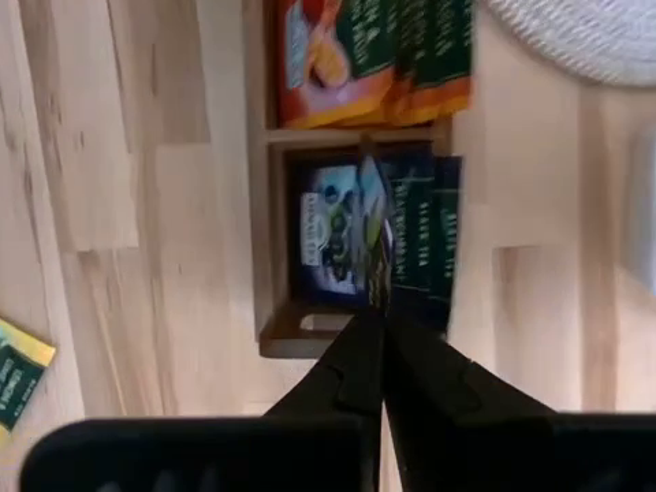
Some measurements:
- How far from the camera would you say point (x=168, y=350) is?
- I'd estimate 0.237 meters.
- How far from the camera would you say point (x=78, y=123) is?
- I'd estimate 0.225 meters.
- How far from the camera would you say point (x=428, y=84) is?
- I'd estimate 0.153 meters.
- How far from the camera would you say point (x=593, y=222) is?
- I'd estimate 0.212 meters.
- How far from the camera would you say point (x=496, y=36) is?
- I'd estimate 0.204 meters.
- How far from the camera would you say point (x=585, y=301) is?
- I'd estimate 0.217 meters.
